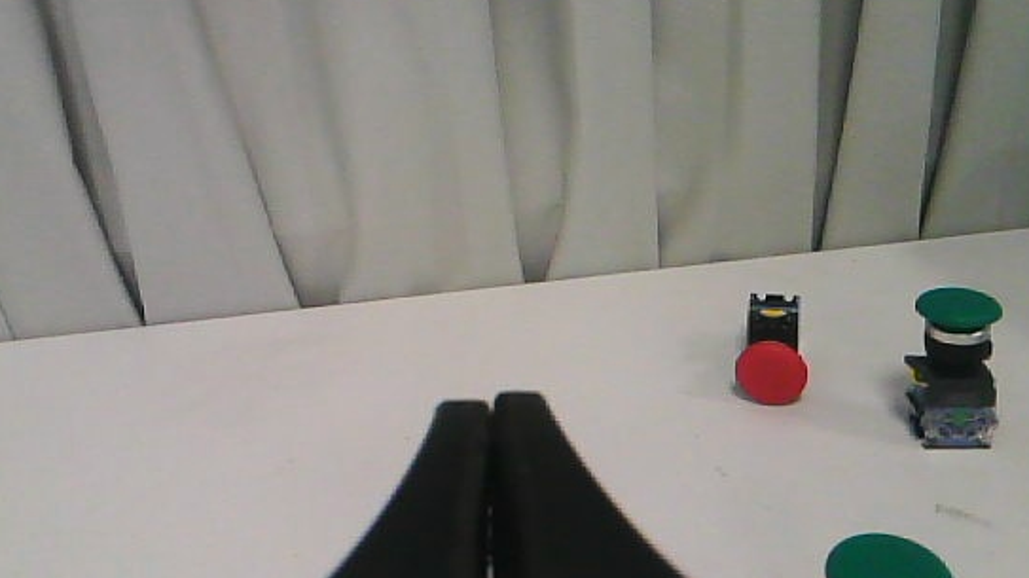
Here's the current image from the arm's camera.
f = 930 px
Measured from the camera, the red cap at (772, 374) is 51.1 cm away.
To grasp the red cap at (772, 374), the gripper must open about 3.7 cm.
